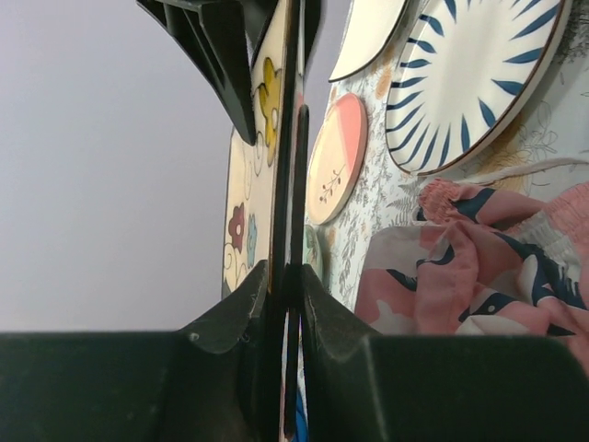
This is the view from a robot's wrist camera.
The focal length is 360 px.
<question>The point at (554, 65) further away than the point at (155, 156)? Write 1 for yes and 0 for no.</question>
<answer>0</answer>
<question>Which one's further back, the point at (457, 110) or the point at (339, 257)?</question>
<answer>the point at (339, 257)</answer>
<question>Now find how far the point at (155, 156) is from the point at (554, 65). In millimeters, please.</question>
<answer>approximately 604 millimetres</answer>
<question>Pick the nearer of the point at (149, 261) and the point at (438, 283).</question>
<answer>the point at (438, 283)</answer>
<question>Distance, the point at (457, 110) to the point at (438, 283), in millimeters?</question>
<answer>approximately 178 millimetres</answer>
